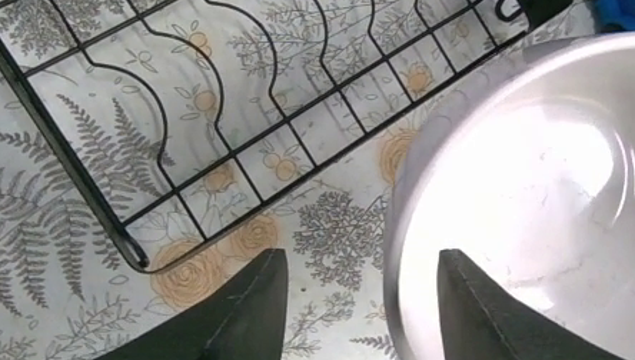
closer one? pixel x=87, y=195 / pixel x=329, y=173
The nearer one is pixel x=87, y=195.

From the camera, how far is pixel x=282, y=276? Use millimeters.
I'd say 129 mm.

How much distance separates the camera from pixel x=502, y=320? Use millimeters.
Around 93 mm.

